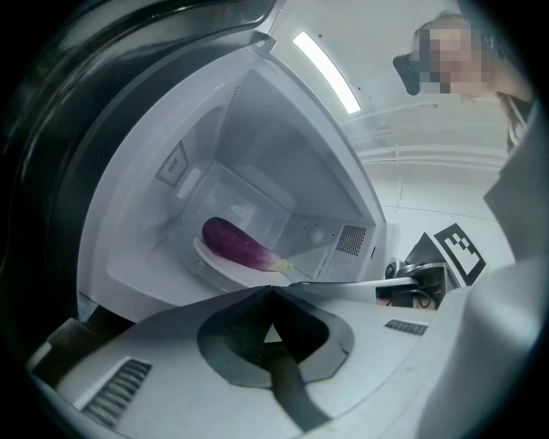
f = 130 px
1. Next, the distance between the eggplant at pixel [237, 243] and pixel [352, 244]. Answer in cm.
~20.3 cm
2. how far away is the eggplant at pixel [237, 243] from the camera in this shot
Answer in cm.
~16.4 cm
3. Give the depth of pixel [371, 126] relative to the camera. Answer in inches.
~70.8 in
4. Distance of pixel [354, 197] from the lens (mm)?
~167 mm
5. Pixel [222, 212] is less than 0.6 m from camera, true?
yes
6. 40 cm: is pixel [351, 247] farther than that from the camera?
no
